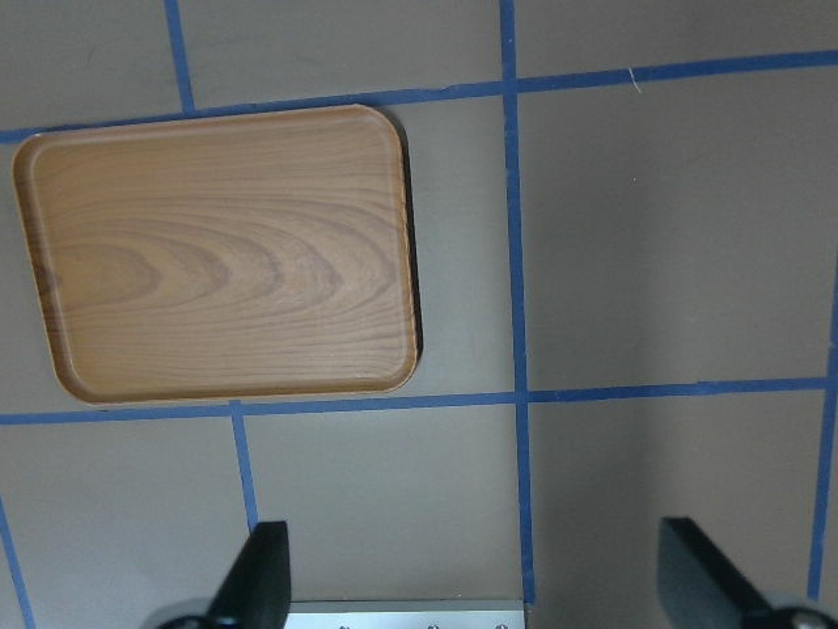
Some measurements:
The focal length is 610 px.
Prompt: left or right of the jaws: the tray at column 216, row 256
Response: Pretty sure it's left.

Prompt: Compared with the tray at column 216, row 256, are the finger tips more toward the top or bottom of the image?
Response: The finger tips are nearer the bottom of the image than the tray at column 216, row 256.

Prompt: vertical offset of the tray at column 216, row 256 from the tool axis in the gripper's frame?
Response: Shift 6.9 centimetres up.

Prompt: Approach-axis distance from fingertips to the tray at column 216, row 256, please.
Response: 31.3 centimetres more.

